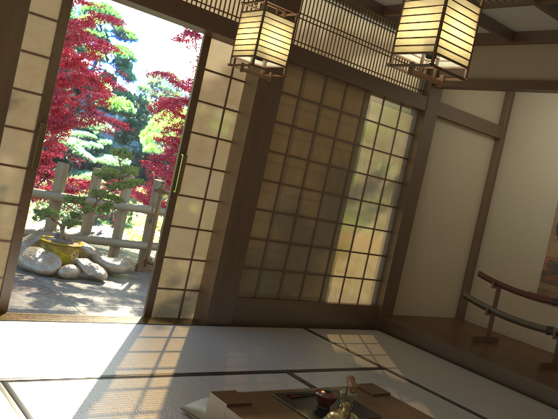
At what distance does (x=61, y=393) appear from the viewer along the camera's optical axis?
10.6ft

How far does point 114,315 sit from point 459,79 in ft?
12.1

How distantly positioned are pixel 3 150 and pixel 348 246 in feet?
10.5

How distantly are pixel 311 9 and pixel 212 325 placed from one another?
2738mm

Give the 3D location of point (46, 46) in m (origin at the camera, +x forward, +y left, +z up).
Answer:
(4.23, 1.54, 1.08)

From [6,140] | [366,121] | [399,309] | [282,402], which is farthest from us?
[399,309]

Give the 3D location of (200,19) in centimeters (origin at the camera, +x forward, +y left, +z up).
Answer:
(466, 57, 139)

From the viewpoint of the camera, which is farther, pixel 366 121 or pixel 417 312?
pixel 417 312

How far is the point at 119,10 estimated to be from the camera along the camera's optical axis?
1071 centimetres

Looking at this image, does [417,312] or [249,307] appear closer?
[249,307]

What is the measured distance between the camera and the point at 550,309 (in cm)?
658

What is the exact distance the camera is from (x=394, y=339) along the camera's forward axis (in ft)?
20.1

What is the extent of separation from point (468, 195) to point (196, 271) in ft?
11.1

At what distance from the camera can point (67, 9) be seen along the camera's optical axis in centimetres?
426

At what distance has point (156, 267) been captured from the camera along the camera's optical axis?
502cm

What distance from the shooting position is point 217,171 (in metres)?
5.21

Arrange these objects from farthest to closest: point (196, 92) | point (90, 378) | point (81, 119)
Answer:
point (81, 119) > point (196, 92) > point (90, 378)

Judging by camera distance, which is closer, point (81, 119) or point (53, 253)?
point (53, 253)

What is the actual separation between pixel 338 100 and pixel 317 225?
45.1 inches

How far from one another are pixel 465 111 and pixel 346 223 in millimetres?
1887

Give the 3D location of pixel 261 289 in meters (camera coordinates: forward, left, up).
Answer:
(5.57, 0.15, -0.69)

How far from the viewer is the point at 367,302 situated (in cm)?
643

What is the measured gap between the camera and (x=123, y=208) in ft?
24.5
